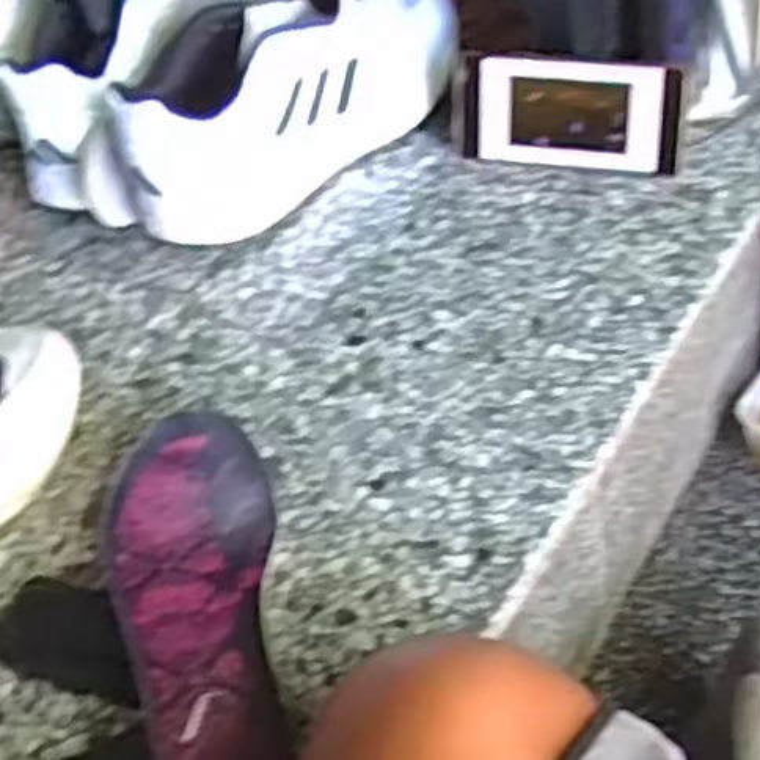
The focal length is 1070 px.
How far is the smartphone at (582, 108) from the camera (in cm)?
75.2
